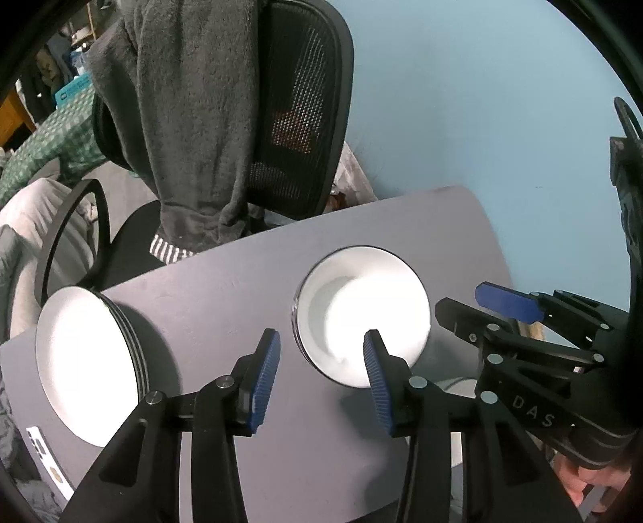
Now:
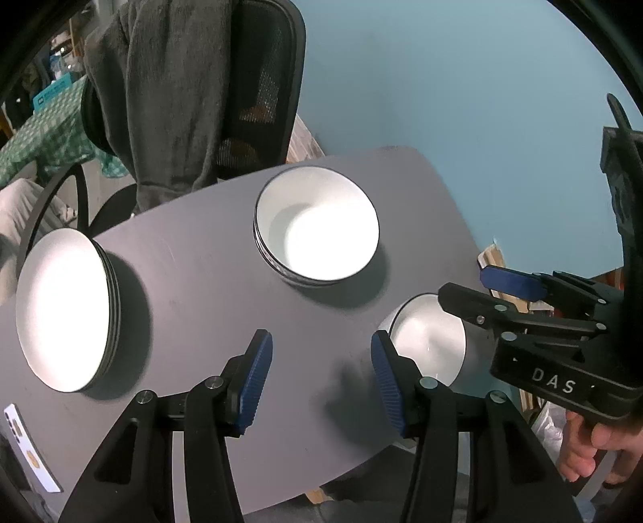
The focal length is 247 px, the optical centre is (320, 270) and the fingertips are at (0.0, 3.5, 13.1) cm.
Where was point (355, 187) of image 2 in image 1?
[400, 262]
